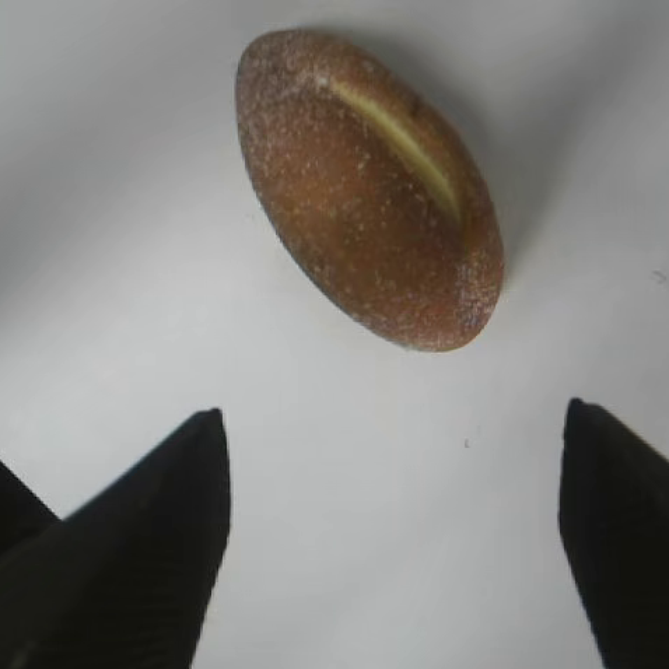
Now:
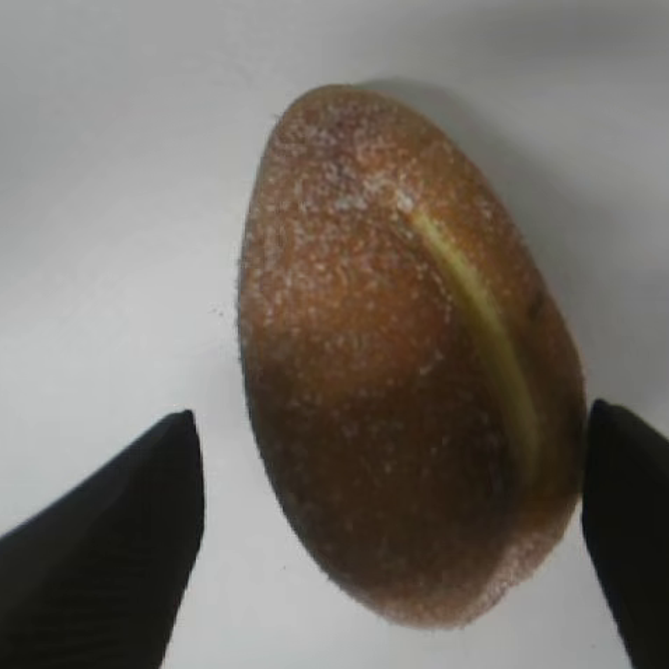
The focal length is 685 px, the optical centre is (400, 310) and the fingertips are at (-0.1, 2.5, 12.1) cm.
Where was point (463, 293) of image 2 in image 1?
[372, 118]
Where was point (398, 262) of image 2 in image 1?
[326, 112]
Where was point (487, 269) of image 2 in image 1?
[379, 98]
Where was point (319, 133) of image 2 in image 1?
[261, 62]
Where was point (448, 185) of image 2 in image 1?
[343, 61]
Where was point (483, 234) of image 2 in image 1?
[370, 81]
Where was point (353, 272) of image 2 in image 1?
[302, 125]
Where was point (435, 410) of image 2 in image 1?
[376, 186]
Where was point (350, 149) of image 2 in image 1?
[282, 64]
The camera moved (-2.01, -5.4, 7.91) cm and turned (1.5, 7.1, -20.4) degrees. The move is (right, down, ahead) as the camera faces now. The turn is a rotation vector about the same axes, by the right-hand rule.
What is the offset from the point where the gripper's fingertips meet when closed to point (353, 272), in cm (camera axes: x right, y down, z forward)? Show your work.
In image 1: (302, 125)
Lens distortion: small
Corrected for the turn = (302, 125) rotated by (-1.5, -7.1, 20.4) degrees = (286, 103)
Disparity in y = 103 − 272 = -169 px
Pixels from centre = 103 − 310 = -207 px
Depth = (focal length × move down − pixels from centre × move ahead) ÷ disparity = (685 × (-5.4) − (-207) × 7.91) ÷ (-169) = (-3699 − (-1637.37)) ÷ (-169) = -2061.63 ÷ (-169) = 12.2 cm
Right of the camera = (x − centre x) × depth ÷ focal length = (353 − 400) × 12.2 ÷ 685 = -0.8 cm
Down from the camera = (y − centre y) × depth ÷ focal length = (272 − 310) × 12.2 ÷ 685 = -0.7 cm
Offset = (right, down, depth) − fingertips = (-0.8, -0.7, 12.2) − (-0.1, 2.5, 12.1) = (-0.7, -3.2, 0.1) cm
Between the fingers? no
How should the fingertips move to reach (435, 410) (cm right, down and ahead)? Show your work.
In image 1: (376, 186)
Lens distortion: small
Corrected for the turn = (376, 186) rotated by (-1.5, -7.1, 20.4) degrees = (334, 188)
Disparity in y = 188 − 410 = -222 px
Pixels from centre = 188 − 310 = -122 px
Depth = (focal length × move down − pixels from centre × move ahead) ÷ disparity = (685 × (-5.4) − (-122) × 7.91) ÷ (-222) = (-3699 − (-965.02)) ÷ (-222) = -2733.98 ÷ (-222) = 12.3 cm
Right of the camera = (x − centre x) × depth ÷ focal length = (435 − 400) × 12.3 ÷ 685 = 0.6 cm
Down from the camera = (y − centre y) × depth ÷ focal length = (410 − 310) × 12.3 ÷ 685 = 1.8 cm
Offset = (right, down, depth) − fingertips = (0.6, 1.8, 12.3) − (-0.1, 2.5, 12.1) = (0.7, -0.7, 0.2) cm
Between the fingers? yes
